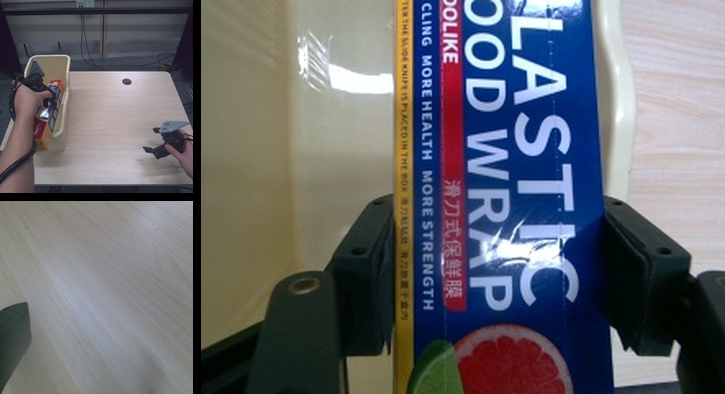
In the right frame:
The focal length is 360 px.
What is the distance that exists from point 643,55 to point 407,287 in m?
0.295

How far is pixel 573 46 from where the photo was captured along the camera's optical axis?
0.311 ft

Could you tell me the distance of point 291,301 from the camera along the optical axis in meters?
0.062

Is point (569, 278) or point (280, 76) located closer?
point (569, 278)

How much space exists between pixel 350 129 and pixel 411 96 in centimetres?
17.3

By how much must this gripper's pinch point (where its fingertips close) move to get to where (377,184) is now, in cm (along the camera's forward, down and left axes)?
(14.5, -1.5, 7.1)

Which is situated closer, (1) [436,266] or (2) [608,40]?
(1) [436,266]

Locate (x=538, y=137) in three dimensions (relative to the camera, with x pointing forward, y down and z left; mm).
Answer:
(90, -15, -19)

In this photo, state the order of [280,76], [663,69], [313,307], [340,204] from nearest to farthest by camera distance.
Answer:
[313,307]
[280,76]
[340,204]
[663,69]

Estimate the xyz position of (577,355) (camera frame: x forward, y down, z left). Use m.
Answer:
(0.084, 0.037, -0.027)

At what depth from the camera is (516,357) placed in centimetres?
8.2

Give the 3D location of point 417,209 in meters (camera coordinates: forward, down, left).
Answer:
(0.085, 0.003, 0.011)

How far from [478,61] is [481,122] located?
0.016 m

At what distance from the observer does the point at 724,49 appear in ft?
1.000

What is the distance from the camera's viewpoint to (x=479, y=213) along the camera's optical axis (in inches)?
3.39

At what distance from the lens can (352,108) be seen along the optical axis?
0.245 metres

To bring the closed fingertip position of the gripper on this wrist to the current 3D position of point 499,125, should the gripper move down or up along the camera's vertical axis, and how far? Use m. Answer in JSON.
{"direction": "up", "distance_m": 0.024}

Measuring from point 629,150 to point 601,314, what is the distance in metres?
0.064

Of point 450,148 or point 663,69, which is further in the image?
point 663,69

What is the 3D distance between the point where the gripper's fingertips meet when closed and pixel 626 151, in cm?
5.5

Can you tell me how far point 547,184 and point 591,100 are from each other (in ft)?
0.085

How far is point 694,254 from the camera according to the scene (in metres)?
0.334

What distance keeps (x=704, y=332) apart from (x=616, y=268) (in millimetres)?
24

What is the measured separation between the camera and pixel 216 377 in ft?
0.199

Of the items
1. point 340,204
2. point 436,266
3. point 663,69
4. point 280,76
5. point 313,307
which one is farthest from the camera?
point 663,69

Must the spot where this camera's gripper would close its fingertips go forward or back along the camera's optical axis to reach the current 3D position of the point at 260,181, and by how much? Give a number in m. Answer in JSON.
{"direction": "forward", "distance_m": 0.080}

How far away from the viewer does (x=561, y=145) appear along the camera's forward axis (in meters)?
0.091
